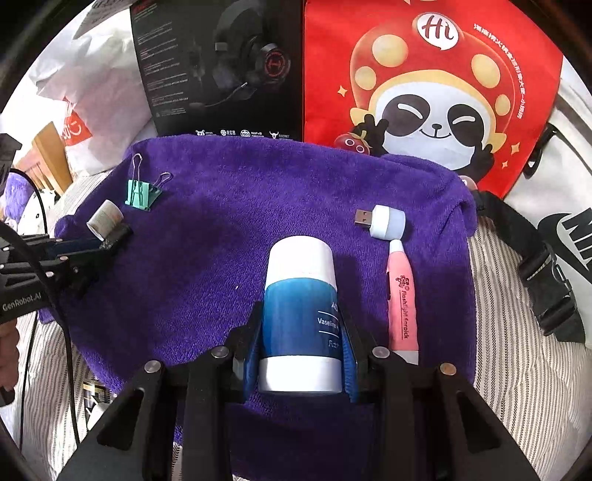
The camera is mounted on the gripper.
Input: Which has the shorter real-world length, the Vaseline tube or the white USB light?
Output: The white USB light
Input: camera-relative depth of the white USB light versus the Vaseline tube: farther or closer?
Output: Farther
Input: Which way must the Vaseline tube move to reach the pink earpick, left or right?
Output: Right
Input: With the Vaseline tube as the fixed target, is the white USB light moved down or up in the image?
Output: Down
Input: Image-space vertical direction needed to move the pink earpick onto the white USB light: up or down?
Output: Up
